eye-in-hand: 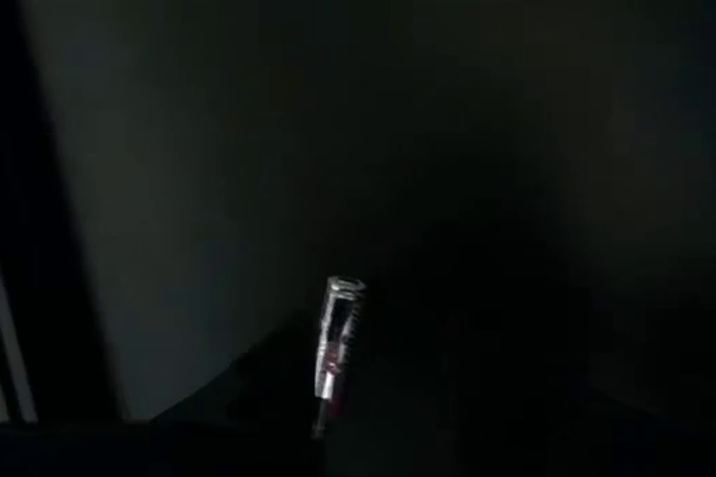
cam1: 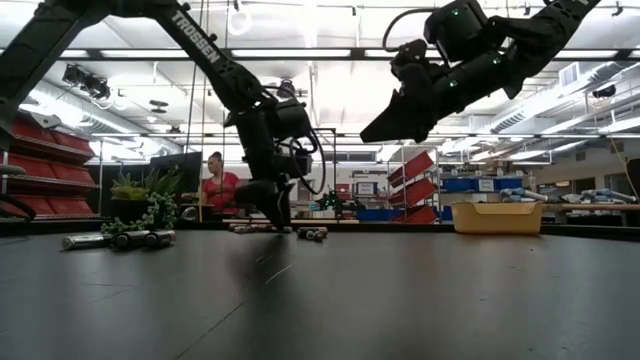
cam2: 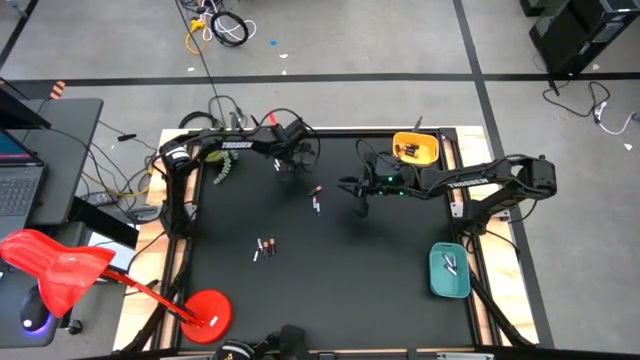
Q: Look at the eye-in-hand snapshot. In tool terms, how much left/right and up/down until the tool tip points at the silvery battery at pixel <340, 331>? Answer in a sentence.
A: For the TCP to aim directly at the silvery battery at pixel <340, 331>, the required in-plane correction is 0.7 cm to the left and 0.4 cm down.
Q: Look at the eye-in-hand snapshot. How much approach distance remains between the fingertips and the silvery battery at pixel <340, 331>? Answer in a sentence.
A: Along the gripper's pointing direction, the silvery battery at pixel <340, 331> lies ahead of the fingertips by 0.7 cm.
